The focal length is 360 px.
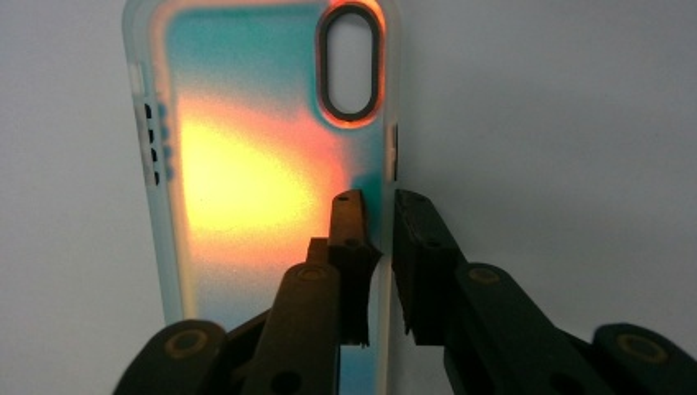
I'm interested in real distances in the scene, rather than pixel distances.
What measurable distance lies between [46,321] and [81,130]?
7.8 cm

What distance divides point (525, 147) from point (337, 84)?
0.055 metres

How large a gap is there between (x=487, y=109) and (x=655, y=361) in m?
0.067

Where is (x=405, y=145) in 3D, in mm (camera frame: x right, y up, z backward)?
(16, 15, -102)

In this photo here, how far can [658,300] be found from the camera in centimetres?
10.6

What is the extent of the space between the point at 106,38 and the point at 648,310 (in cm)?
18.1

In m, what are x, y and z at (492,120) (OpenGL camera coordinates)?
(0.040, 0.021, -0.098)

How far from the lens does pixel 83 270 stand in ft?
0.414

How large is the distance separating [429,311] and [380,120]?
0.053 metres

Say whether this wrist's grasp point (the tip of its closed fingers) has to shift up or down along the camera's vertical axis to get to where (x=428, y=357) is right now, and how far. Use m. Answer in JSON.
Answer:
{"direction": "down", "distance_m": 0.048}

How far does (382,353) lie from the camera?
0.399 ft

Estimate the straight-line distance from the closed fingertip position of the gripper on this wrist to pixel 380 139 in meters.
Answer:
0.025

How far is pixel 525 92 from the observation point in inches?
3.73

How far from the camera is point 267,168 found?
108 mm

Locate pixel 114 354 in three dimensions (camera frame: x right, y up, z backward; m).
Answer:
(-0.089, -0.060, -0.135)

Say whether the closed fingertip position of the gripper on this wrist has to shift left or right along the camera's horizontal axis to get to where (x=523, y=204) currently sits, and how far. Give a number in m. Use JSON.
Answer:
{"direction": "right", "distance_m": 0.042}

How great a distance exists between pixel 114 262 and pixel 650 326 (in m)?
0.176

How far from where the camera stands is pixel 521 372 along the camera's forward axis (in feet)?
0.154

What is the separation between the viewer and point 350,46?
0.096 meters

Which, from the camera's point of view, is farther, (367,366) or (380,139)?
(367,366)

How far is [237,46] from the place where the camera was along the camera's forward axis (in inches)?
3.90

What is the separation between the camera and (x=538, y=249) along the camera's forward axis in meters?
0.106

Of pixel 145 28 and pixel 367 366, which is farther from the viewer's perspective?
pixel 367 366

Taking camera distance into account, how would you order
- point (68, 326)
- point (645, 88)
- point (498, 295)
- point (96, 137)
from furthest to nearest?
point (68, 326)
point (96, 137)
point (645, 88)
point (498, 295)

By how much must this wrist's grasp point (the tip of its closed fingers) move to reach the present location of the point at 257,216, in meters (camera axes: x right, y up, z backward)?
(-0.037, 0.000, 0.000)

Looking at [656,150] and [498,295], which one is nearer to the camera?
[498,295]

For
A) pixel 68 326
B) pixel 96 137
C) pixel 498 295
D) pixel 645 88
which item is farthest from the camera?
pixel 68 326
